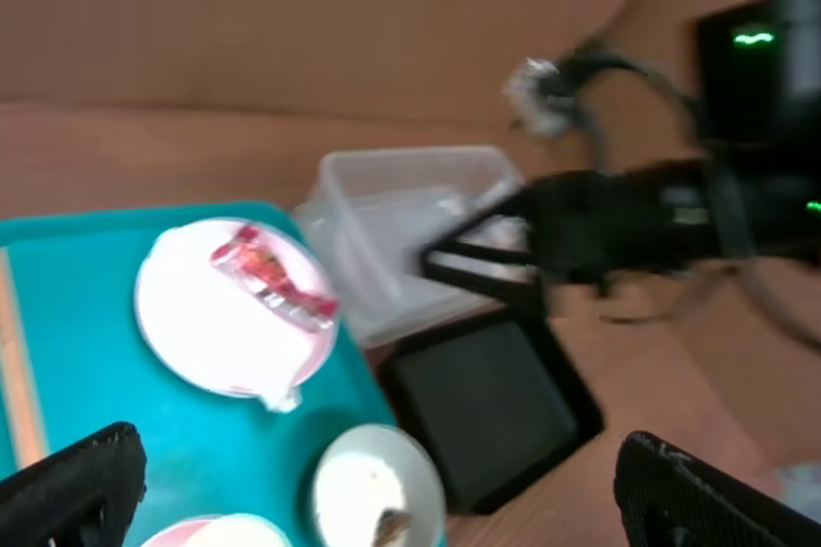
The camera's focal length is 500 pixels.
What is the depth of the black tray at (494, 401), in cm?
55.3
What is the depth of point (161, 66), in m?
0.521
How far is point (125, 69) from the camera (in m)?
0.505
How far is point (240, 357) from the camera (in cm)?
44.8
